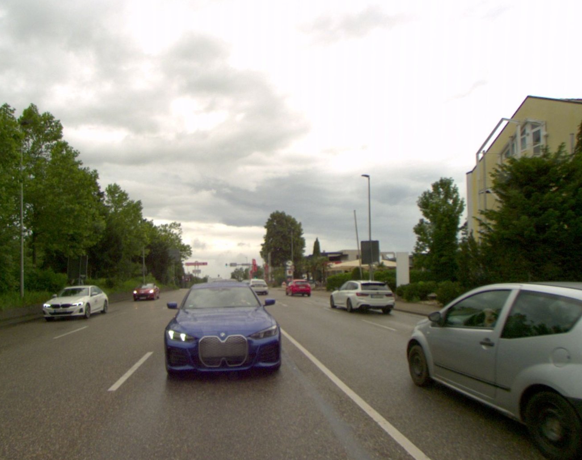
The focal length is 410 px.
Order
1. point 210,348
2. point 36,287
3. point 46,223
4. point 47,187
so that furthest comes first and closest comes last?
point 46,223
point 47,187
point 36,287
point 210,348

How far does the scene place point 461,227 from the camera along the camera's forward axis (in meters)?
46.6

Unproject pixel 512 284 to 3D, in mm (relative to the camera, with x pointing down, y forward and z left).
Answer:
(2052, 15887, -7686)

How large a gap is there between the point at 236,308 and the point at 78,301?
11408 millimetres

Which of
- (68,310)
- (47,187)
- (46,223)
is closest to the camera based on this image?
(68,310)

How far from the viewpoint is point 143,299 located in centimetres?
3061

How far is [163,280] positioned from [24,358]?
58951 millimetres

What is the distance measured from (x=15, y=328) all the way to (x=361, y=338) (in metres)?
13.1

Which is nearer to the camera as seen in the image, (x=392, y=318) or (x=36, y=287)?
(x=392, y=318)

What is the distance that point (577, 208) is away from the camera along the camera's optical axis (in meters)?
15.4

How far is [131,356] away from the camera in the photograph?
8313 millimetres

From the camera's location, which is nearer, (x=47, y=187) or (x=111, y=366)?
(x=111, y=366)

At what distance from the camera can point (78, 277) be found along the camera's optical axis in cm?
2482

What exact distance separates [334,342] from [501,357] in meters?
6.44

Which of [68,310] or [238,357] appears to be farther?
[68,310]

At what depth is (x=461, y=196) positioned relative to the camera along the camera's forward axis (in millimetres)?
44849

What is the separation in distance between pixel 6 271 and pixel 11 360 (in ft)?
32.1

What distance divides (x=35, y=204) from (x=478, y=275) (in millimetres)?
21234

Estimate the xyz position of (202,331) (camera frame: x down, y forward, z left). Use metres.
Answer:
(1.56, 6.00, 1.40)

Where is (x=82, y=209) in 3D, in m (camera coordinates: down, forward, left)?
(-1.29, 24.36, 13.42)

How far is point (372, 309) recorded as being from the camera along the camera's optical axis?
16568 mm

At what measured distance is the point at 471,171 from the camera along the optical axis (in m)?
40.5

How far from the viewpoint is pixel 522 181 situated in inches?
640
